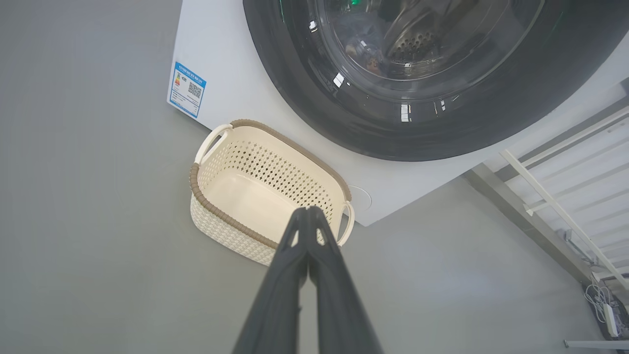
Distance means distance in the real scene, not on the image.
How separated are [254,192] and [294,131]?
169 mm

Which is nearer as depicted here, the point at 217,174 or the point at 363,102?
the point at 363,102

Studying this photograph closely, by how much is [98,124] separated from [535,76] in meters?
0.699

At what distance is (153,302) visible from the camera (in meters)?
0.341

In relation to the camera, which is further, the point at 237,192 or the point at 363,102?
the point at 237,192

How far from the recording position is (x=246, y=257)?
17.73 inches

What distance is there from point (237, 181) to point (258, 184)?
4.8cm

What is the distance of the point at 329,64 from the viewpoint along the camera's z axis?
0.377 metres

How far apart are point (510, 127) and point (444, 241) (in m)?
0.655

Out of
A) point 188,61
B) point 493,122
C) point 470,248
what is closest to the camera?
point 493,122

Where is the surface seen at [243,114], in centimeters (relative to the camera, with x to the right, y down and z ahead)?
(-14.1, -11.2, 48.5)

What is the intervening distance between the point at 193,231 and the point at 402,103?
0.422 metres

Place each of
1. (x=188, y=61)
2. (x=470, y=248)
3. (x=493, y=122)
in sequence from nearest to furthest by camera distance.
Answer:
(x=493, y=122)
(x=188, y=61)
(x=470, y=248)

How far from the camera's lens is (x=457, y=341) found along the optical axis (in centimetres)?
63.1

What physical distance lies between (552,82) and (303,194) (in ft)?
1.499

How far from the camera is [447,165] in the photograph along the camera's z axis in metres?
0.460

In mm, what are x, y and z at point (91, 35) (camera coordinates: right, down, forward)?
(-500, -305, 511)

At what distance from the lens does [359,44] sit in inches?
14.44

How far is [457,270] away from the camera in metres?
0.812

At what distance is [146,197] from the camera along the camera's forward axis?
413 millimetres

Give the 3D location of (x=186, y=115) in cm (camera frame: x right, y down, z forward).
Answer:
(-28.9, -12.5, 54.5)

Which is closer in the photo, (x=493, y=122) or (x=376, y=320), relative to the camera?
(x=493, y=122)

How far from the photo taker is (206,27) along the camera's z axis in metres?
0.384
